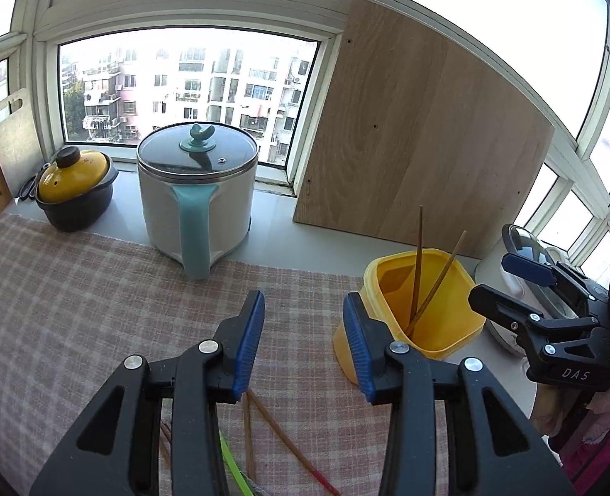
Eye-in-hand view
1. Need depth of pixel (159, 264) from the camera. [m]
I'd say 0.327 m.
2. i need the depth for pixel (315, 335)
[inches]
About 12.8 in from the camera.
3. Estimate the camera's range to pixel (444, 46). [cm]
Its depth is about 27.5 cm.
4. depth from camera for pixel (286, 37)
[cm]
Pixel (286, 37) sits about 34.5 cm away.
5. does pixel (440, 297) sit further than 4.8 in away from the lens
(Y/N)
Y.
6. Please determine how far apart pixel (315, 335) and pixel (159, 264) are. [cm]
~24.1 cm
